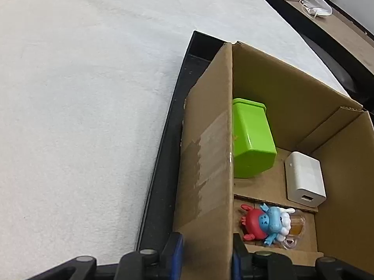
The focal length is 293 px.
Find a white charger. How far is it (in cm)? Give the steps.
Position in the image: (305, 176)
Opposite edges: (303, 154), (307, 207)
Size in pixels = √((307 − 303)² + (207 − 154)²) = 53 px
Physical size ≈ 5.1 cm
Depth = focal length × physical size / size in pixels = 293 × 5.1 / 53 = 28.2 cm
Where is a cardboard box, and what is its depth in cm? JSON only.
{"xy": [347, 183], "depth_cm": 24.4}
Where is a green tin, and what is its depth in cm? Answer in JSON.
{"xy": [251, 141], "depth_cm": 21.7}
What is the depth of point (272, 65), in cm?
21.1
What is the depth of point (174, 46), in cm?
33.1
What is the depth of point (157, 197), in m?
0.219
